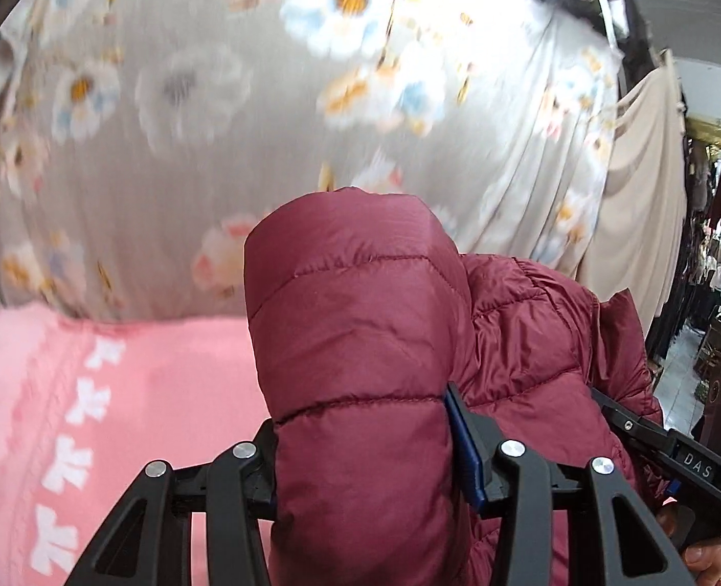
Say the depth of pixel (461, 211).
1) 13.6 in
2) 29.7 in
2)
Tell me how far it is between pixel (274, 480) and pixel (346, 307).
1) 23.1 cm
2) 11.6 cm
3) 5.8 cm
3)
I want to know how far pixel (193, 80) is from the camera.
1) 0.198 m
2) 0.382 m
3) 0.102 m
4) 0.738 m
2)
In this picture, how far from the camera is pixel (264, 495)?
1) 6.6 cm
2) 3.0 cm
1)
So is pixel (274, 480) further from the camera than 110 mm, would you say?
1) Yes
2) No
2)
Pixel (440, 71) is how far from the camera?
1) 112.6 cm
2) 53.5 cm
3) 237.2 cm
2)
